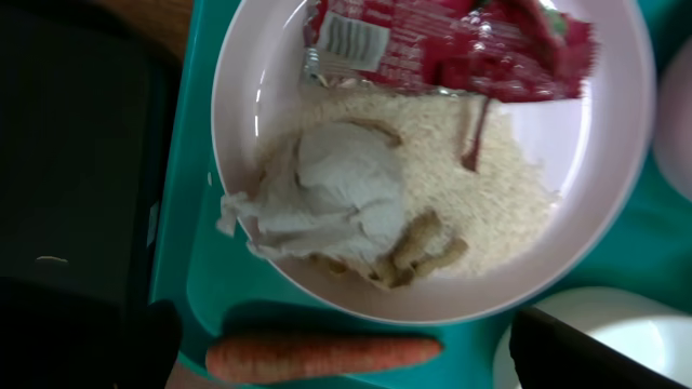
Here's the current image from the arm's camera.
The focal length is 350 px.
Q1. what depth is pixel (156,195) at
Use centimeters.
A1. 16.8

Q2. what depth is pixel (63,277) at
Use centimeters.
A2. 20.3

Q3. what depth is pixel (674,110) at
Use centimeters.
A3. 14.1

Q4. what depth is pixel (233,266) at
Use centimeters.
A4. 19.4

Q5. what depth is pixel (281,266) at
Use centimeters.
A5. 17.1

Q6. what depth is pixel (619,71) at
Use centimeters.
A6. 14.6

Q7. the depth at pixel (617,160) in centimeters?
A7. 15.5

